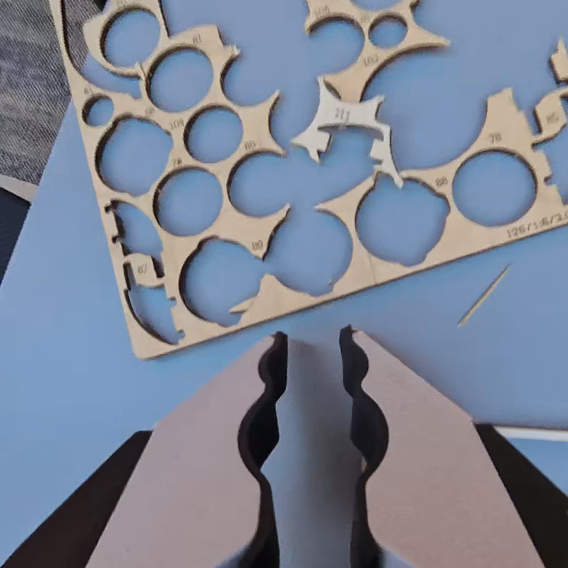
(1) Checking: how far is the pale loose scrap located at (x=342, y=118) from my camera right now?
A: 8.0 centimeters
B: 37.7 centimeters
C: 17.4 centimeters
D: 3.7 centimeters
Solution: C
(2) Which sits closer to the camera, the point at (x=245, y=456) or the thin wooden stick located at (x=482, y=297), in this frame?
A: the thin wooden stick located at (x=482, y=297)
B: the point at (x=245, y=456)
Solution: B
(3) distance from camera to the point at (x=160, y=429)?
A: 2.3 centimeters
B: 9.3 centimeters
C: 1.1 centimeters
D: 4.6 centimeters
Solution: B
(4) Does the point at (x=13, y=381) fall at a range of less than 10 centimeters from the camera?
A: No
B: Yes
Solution: A
